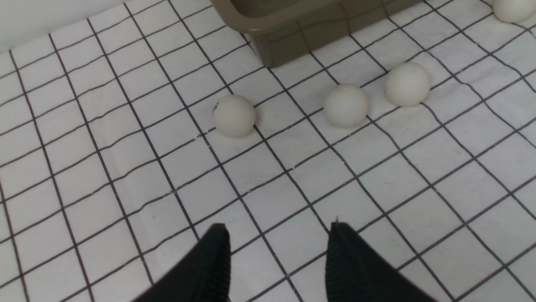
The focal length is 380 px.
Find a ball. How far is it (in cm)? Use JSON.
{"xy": [233, 112], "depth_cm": 33.6}
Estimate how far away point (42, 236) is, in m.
0.33
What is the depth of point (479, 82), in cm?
36.8
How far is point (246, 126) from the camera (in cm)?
34.7
